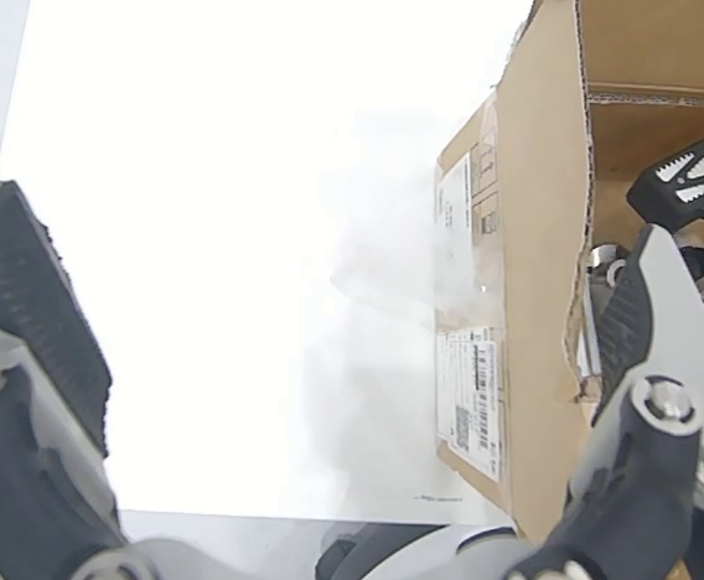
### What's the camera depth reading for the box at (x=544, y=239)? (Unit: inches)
9.9 inches

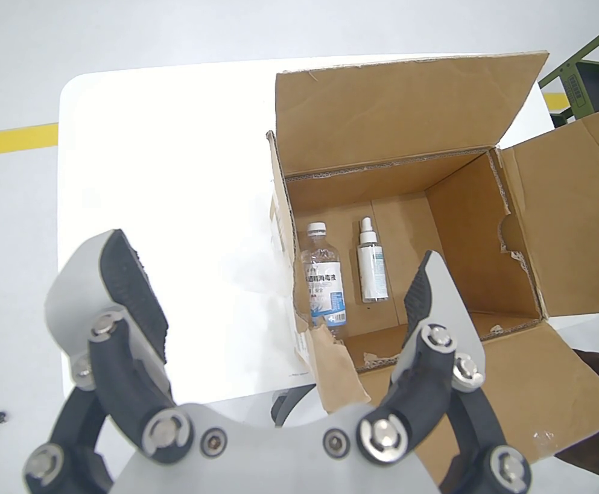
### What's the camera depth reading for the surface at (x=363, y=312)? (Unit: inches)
19.2 inches

